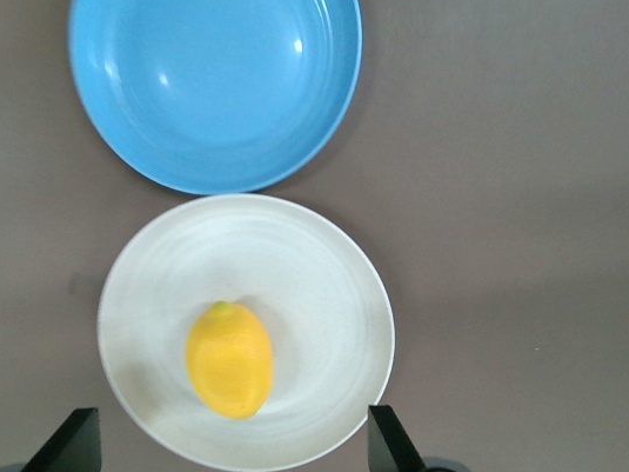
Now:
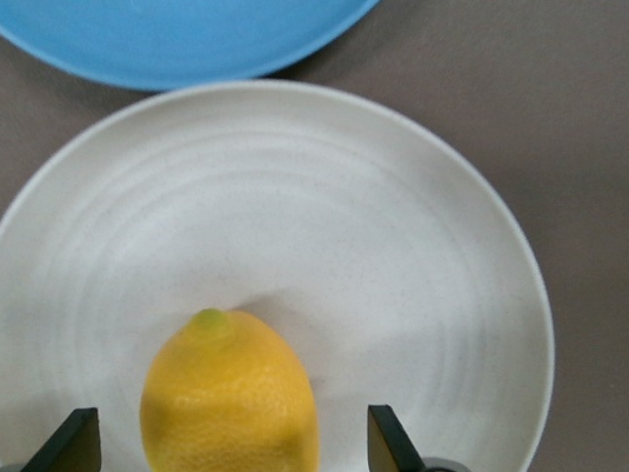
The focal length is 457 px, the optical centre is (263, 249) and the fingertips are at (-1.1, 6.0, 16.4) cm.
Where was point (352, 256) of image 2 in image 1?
[298, 278]
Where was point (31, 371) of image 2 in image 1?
[125, 328]
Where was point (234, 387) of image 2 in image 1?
[230, 337]
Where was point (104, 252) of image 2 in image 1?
[168, 268]
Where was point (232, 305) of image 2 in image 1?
[233, 299]
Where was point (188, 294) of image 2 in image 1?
[211, 292]
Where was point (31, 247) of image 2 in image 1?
[132, 265]
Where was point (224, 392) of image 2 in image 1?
[225, 339]
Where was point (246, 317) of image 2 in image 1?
[239, 306]
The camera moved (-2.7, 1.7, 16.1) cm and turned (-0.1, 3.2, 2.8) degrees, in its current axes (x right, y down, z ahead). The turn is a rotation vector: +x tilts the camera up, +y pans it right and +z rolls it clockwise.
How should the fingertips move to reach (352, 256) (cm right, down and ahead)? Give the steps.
In image 1: (298, 278)
Lens distortion: small
Corrected for the turn = (298, 278) rotated by (0.1, -3.2, -2.8) degrees = (274, 276)
Parallax in x = 274 − 352 = -78 px
Pixels from centre = 274 − 263 = 11 px
Depth = (focal length × move right − pixels from centre × move ahead) / parallax = (457 × (-2.7) − 11 × 16.1) / (-78) = (-1233.9 − 177.1) / (-78) = -1411 / (-78) = 18.1 cm
Right of the camera = (x − centre x) × depth / focal length = (352 − 263) × 18.1 / 457 = 3.5 cm
Down from the camera = (y − centre y) × depth / focal length = (256 − 249) × 18.1 / 457 = 0.3 cm
Offset = (right, down, depth) − fingertips = (3.5, 0.3, 18.1) − (-1.1, 6.0, 16.4) = (4.6, -5.7, 1.7) cm
If I closed now, would that point be between the fingertips? no
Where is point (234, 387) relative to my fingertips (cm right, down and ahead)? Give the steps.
In image 1: (230, 337)
Lens distortion: small
Corrected for the turn = (230, 337) rotated by (0.1, -3.2, -2.8) degrees = (209, 339)
Parallax in y = 339 − 387 = -48 px
Pixels from centre = 339 − 249 = 90 px
Depth = (focal length × move down − pixels from centre × move ahead) / parallax = (457 × 1.7 − 90 × 16.1) / (-48) = (776.9 − 1449) / (-48) = -672.1 / (-48) = 14.0 cm
Right of the camera = (x − centre x) × depth / focal length = (234 − 263) × 14.0 / 457 = -0.9 cm
Down from the camera = (y − centre y) × depth / focal length = (387 − 249) × 14.0 / 457 = 4.2 cm
Offset = (right, down, depth) − fingertips = (-0.9, 4.2, 14.0) − (-1.1, 6.0, 16.4) = (0.2, -1.8, -2.4) cm
If I closed now, would that point be between the fingertips? no
